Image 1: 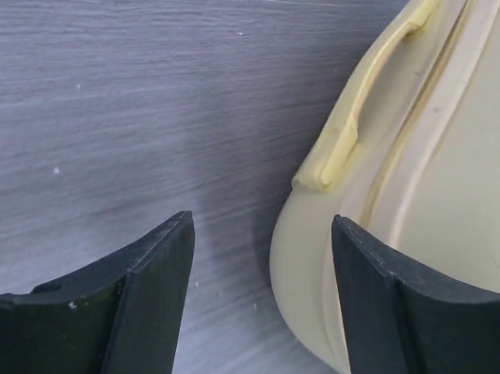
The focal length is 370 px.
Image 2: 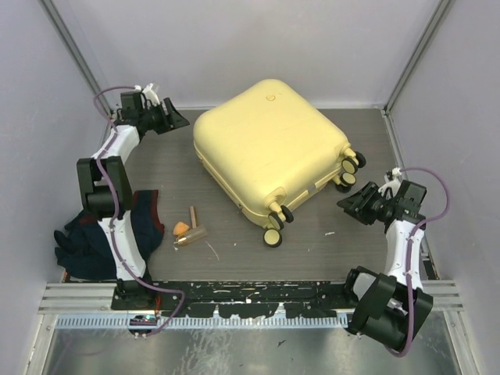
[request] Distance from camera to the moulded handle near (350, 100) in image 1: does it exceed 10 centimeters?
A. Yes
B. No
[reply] A. Yes
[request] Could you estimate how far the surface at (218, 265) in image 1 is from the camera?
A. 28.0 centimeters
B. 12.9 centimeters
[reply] A. 28.0 centimeters
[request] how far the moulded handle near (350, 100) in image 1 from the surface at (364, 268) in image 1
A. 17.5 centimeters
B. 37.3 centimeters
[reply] A. 17.5 centimeters
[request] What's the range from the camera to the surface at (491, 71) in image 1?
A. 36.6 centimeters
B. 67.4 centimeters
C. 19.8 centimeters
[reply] C. 19.8 centimeters
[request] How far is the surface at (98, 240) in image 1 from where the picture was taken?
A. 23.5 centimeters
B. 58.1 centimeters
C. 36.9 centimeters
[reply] A. 23.5 centimeters
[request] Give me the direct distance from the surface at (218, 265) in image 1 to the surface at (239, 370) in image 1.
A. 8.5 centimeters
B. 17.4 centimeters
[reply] A. 8.5 centimeters
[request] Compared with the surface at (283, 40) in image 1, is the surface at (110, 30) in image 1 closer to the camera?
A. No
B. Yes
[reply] B. Yes
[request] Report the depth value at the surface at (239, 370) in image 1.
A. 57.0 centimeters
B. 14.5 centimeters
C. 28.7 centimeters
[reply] C. 28.7 centimeters
